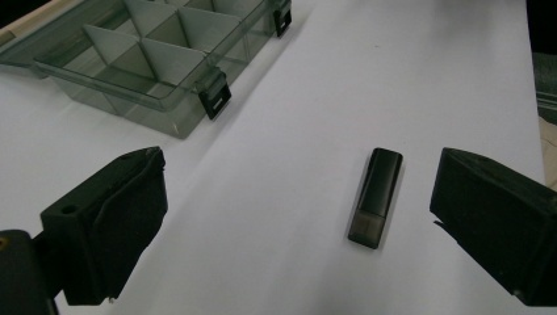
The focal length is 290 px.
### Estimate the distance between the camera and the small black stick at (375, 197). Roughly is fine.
6 in

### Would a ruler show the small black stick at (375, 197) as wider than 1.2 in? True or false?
false

